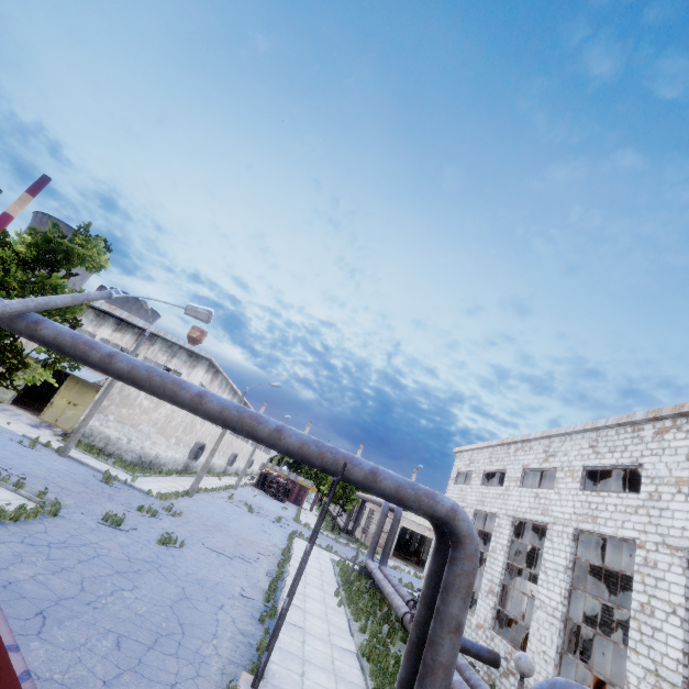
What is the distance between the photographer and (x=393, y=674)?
1101 cm

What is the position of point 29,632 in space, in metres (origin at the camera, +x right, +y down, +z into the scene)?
(-6.05, 5.53, 6.68)

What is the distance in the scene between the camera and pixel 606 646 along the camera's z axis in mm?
25080

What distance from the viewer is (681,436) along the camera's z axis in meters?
11.4

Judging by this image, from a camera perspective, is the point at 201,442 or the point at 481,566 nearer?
the point at 481,566

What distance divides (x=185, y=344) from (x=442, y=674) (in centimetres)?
2855

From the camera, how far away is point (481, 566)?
26.1 meters

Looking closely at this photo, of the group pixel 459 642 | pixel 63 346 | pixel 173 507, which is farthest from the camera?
pixel 173 507

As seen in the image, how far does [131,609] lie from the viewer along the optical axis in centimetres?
887

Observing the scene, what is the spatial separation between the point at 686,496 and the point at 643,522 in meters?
1.63

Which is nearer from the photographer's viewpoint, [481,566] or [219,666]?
[219,666]

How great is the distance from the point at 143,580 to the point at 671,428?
57.9 ft

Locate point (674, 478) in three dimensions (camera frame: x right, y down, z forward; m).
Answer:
(10.33, 4.23, 11.07)

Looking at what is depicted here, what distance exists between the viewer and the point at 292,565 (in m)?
19.8

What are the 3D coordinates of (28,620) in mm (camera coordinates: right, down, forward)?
(-6327, 5526, 6967)

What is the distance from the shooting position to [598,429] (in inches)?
586

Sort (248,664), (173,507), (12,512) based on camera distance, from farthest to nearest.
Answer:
1. (173,507)
2. (12,512)
3. (248,664)

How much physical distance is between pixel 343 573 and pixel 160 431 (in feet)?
56.5

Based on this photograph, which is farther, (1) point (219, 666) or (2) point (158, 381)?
(1) point (219, 666)

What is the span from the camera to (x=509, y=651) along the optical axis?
14675mm

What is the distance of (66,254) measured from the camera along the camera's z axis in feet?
45.2

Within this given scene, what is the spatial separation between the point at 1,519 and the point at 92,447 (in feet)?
60.9

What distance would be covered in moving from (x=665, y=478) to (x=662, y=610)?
12.3 feet
